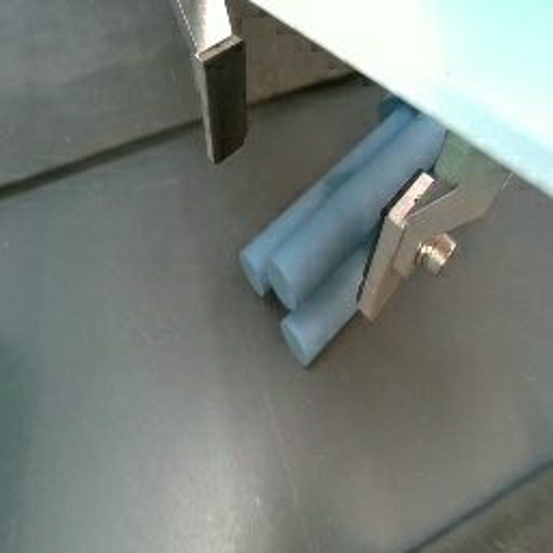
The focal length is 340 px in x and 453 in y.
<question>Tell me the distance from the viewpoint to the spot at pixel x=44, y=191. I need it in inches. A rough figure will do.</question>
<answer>approx. 8 inches</answer>
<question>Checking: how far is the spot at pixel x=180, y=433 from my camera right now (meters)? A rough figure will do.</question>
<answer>approx. 0.15 meters</answer>
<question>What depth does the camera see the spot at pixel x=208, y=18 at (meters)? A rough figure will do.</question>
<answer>approx. 0.14 meters</answer>
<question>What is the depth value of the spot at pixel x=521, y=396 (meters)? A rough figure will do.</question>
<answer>approx. 0.15 meters</answer>
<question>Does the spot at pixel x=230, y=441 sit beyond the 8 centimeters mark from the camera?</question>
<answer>yep</answer>
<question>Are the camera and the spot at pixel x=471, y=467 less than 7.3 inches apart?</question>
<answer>yep</answer>
